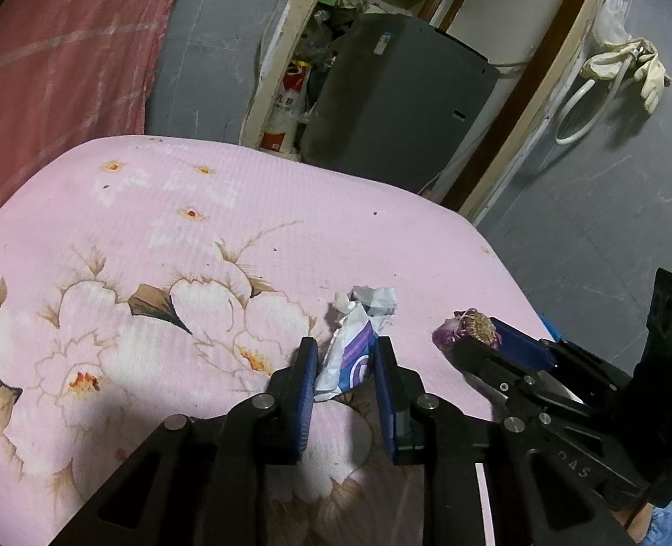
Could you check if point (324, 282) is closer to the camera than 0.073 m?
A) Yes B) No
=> B
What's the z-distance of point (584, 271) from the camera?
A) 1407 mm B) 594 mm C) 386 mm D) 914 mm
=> B
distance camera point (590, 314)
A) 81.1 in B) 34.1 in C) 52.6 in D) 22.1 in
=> D
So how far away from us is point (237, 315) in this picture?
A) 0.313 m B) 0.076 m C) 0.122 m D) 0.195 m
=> C
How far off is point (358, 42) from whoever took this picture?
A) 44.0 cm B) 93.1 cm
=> B
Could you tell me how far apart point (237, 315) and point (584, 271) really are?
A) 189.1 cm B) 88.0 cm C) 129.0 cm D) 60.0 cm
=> B
